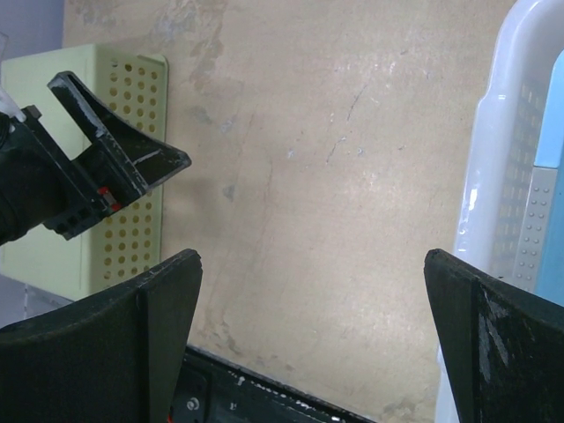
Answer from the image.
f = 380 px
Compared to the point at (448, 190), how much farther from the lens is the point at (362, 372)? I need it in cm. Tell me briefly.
Just about 4.3 cm.
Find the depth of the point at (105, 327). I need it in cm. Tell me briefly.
8.6 cm.
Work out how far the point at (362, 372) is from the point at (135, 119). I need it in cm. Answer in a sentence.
My estimate is 35.2 cm.
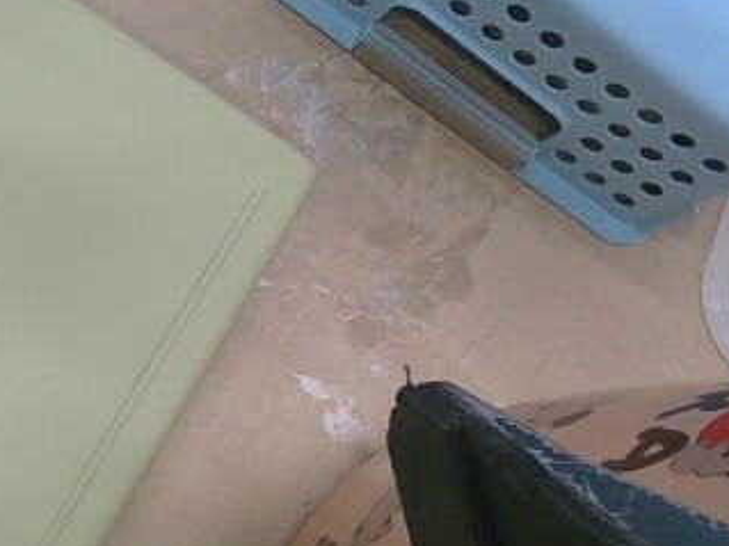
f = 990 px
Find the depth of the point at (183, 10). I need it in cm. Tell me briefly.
36.5 cm.
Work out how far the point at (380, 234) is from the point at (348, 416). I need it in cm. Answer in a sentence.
My estimate is 7.0 cm.
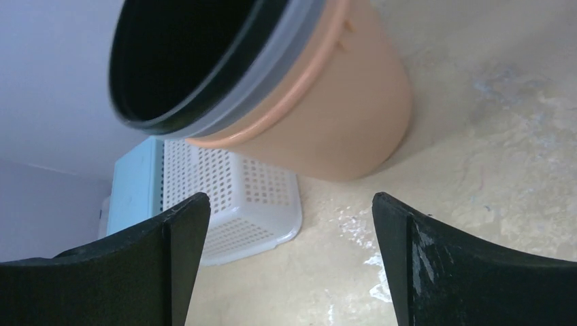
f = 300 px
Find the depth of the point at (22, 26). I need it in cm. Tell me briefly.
47.8 cm.
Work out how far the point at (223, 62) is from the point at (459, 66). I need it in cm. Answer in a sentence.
My estimate is 33.6 cm.
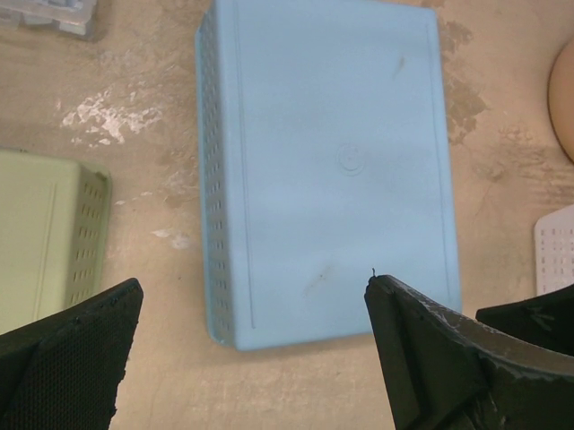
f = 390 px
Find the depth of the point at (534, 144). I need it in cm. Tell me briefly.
47.0 cm.
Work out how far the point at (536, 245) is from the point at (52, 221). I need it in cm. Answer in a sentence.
My estimate is 48.7 cm.
